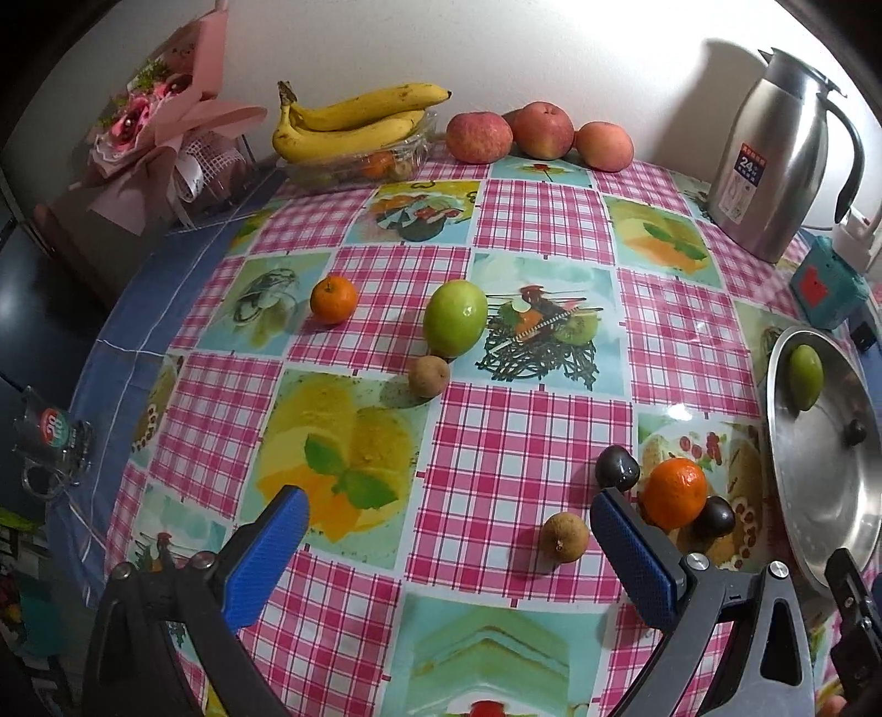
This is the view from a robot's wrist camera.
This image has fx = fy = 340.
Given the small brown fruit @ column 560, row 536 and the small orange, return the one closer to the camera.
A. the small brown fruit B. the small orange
A
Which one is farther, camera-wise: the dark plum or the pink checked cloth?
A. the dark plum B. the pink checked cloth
B
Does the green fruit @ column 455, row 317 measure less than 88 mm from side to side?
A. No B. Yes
B
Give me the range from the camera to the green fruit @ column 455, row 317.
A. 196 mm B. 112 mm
A
